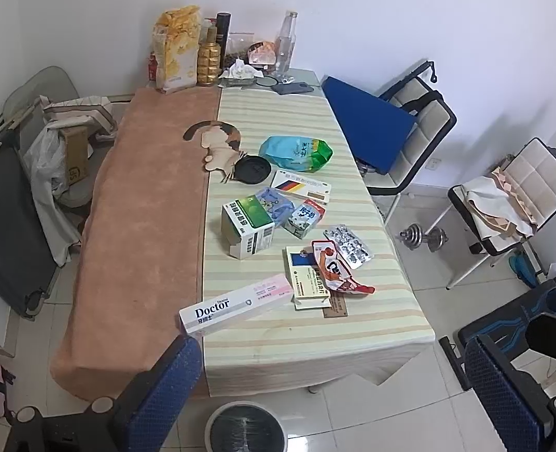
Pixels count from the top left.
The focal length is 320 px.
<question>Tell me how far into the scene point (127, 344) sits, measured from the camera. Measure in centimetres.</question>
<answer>Approximately 45.2 centimetres</answer>
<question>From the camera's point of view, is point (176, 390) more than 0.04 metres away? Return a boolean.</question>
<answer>True</answer>
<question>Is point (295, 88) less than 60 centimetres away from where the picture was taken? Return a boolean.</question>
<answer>False</answer>
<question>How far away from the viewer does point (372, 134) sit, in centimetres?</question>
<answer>Approximately 127.5 centimetres</answer>
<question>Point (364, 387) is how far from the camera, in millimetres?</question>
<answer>Approximately 1101 millimetres</answer>
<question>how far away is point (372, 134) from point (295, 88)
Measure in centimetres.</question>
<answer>Approximately 40.2 centimetres</answer>
